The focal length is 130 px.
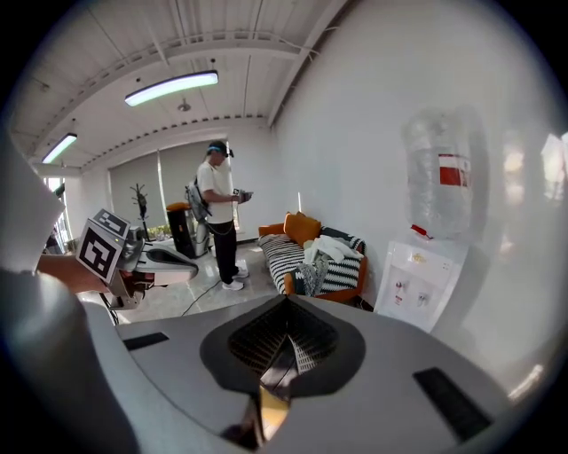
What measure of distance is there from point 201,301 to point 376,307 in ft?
5.378

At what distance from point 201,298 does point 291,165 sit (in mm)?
2303

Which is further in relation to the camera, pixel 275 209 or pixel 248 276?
pixel 275 209

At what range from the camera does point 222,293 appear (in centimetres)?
140.3

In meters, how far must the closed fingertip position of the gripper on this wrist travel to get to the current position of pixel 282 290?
0.939

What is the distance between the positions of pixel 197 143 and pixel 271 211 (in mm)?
2333

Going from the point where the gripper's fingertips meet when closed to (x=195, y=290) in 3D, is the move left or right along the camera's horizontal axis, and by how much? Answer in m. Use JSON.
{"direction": "left", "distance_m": 1.162}

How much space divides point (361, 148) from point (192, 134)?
128.82 inches

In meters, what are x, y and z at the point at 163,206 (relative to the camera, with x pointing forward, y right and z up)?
(2.429, -2.852, 0.536)

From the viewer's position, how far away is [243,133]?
8.152 feet

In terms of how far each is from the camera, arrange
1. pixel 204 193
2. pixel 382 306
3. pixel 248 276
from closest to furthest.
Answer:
1. pixel 382 306
2. pixel 204 193
3. pixel 248 276

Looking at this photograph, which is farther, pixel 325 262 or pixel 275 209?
pixel 275 209

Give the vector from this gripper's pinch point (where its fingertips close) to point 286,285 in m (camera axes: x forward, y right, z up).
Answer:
(0.699, 0.001, -0.298)

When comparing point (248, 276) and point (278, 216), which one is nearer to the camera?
point (248, 276)

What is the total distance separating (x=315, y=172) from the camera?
1.487 m

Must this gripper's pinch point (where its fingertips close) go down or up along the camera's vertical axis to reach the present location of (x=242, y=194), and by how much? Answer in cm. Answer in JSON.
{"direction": "up", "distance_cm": 37.9}

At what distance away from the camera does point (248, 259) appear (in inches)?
89.08

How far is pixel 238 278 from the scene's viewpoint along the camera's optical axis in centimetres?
168.6

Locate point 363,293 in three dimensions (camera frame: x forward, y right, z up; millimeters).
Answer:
(1009, 661, -554)

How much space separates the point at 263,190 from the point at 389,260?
8.959ft

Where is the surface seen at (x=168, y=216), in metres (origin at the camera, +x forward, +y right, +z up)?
(2.070, -2.283, 0.240)

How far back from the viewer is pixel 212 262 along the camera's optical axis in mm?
2219

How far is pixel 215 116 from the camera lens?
2063mm

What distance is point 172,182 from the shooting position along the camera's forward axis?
7.829 ft

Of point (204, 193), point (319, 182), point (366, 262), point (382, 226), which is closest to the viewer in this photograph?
point (382, 226)

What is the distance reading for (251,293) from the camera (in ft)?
4.654

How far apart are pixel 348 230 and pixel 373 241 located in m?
0.278
